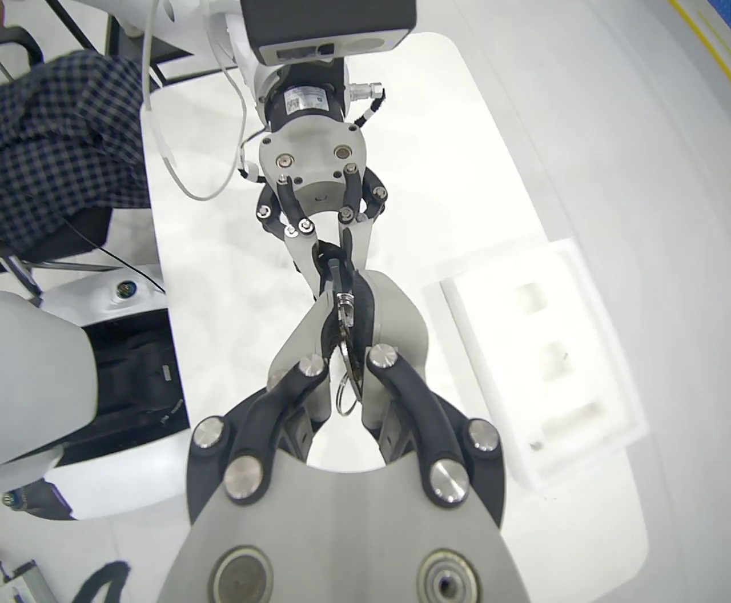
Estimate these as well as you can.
sensor-to-spot at pixel column 215, row 250 distance (inches) = 16.4
camera-to-spot at pixel column 518, row 433 distance (inches) = 13.8
point-to-point distance the spot at pixel column 215, row 250–the spot at pixel column 518, row 433 (inches) = 19.9
the spot at pixel column 180, row 319 distance from viewpoint (inches) = 15.7
the spot at pixel column 95, row 197 distance from lens (inches) = 20.9
closer to camera (the spot at pixel column 445, row 47 vs the spot at pixel column 128, row 533) = spot at pixel column 445, row 47
the spot at pixel column 180, row 319 to the spot at pixel column 462, row 77 straight line (inches) = 25.7
